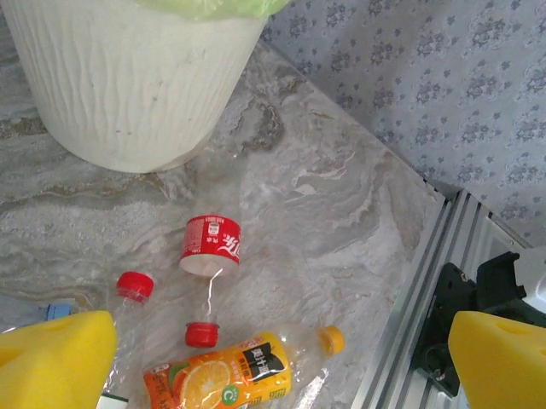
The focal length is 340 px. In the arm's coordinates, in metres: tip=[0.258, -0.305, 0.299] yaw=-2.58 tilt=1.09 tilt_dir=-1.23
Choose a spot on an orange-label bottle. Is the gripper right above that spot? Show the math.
Orange-label bottle: pixel (231, 375)
Going straight down, the gripper lands at: (175, 395)
Error right in the picture ≈ 0.045 m
Error up in the picture ≈ 0.018 m
Picture right, in the arm's axes = (cos(yaw), sin(yaw)) = (cos(-2.58), sin(-2.58)) = (-0.846, -0.533)
Picture up, in the arm's axes = (-sin(yaw), cos(yaw)) = (0.533, -0.846)
Move = error right × picture right + error up × picture up = 0.045 × (-0.846, -0.533) + 0.018 × (0.533, -0.846) = (-0.028, -0.039) m
New position = tip + move = (0.258, -0.305) + (-0.028, -0.039) = (0.230, -0.344) m
Distance to move = √((-0.028)² + (-0.039)²) = 0.048 m
Lined up (within 0.02 m)? 0.048 ≥ 0.02, so no
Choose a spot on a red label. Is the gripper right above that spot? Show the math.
Red label: pixel (211, 244)
Going straight down, the gripper lands at: (175, 395)
Error right in the picture ≈ 0.013 m
Error up in the picture ≈ 0.135 m
Picture right, in the arm's axes = (cos(yaw), sin(yaw)) = (cos(-2.58), sin(-2.58)) = (-0.846, -0.533)
Picture up, in the arm's axes = (-sin(yaw), cos(yaw)) = (0.533, -0.846)
Move = error right × picture right + error up × picture up = 0.013 × (-0.846, -0.533) + 0.135 × (0.533, -0.846) = (0.061, -0.121) m
New position = tip + move = (0.258, -0.305) + (0.061, -0.121) = (0.319, -0.426) m
Distance to move = √(0.061² + (-0.121)²) = 0.136 m
Lined up (within 0.02 m)? 0.136 ≥ 0.02, so no
